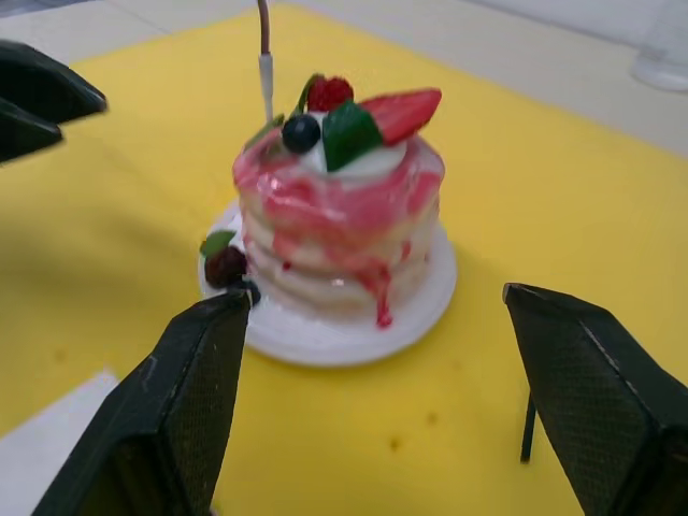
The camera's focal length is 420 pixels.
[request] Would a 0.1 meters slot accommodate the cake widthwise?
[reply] Yes.
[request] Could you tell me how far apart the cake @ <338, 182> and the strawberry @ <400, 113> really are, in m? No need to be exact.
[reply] 0.03 meters.
